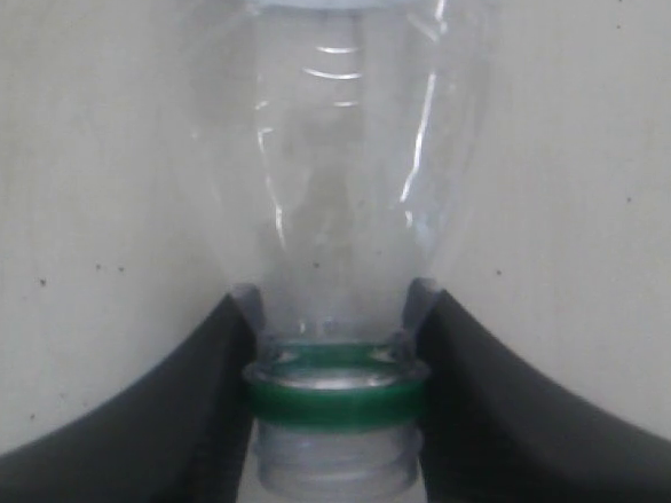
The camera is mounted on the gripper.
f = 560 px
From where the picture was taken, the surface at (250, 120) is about 13.9 cm away.
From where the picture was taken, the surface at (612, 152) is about 14.6 cm away.
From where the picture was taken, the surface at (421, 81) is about 14.3 cm away.
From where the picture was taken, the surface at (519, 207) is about 14.2 cm away.
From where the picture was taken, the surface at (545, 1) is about 14.8 cm away.
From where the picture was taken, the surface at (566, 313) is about 14.1 cm away.
